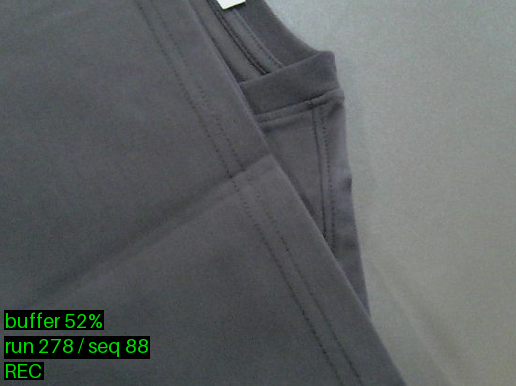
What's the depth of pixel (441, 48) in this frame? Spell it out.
Twenty centimetres
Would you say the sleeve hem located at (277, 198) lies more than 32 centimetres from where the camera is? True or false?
False
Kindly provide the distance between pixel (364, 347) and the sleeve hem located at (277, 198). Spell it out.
Seven centimetres
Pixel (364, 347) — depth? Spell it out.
Sixteen centimetres
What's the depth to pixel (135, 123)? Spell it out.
Nineteen centimetres
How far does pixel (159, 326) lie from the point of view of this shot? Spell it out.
Seventeen centimetres
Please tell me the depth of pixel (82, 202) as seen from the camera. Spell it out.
Eighteen centimetres
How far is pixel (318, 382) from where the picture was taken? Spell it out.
Sixteen centimetres
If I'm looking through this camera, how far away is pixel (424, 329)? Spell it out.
Seventeen centimetres
